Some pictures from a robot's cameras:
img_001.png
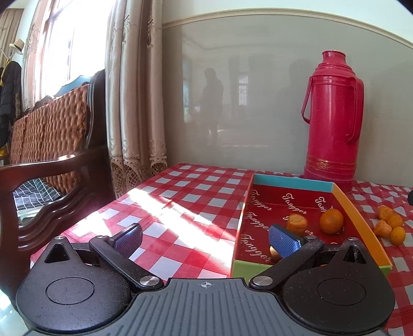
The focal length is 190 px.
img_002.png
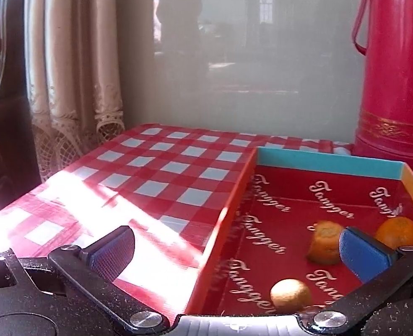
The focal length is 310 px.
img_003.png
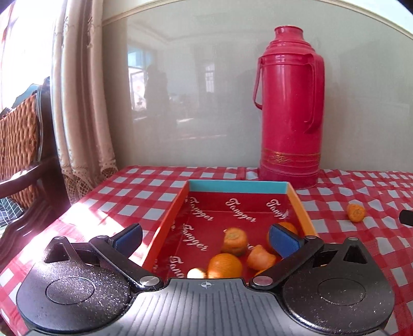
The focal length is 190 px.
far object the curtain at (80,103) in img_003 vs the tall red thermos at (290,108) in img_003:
the curtain
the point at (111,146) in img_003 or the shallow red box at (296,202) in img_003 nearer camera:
the shallow red box at (296,202) in img_003
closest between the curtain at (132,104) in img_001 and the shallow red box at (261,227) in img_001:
the shallow red box
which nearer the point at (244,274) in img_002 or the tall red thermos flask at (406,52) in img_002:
the point at (244,274) in img_002
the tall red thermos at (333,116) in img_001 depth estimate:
352 mm
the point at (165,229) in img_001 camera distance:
281 mm
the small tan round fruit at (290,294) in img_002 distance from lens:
179 mm
